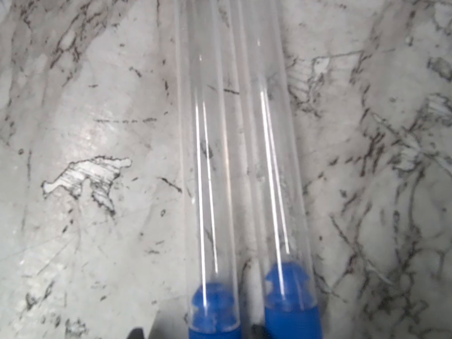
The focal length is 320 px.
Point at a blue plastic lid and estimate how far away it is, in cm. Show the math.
Pixel: (290, 309)
Opposite edges: (264, 312), (316, 304)
Size in pixels = sqrt((316 - 264)^2 + (312 - 304)^2) = 53 px
Real size ≈ 1.5 cm
Depth = focal length * real size / size in pixels = 320 * 1.5 / 53 = 9.1 cm
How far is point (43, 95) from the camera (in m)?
0.112
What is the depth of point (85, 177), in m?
0.108
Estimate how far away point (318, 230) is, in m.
0.101
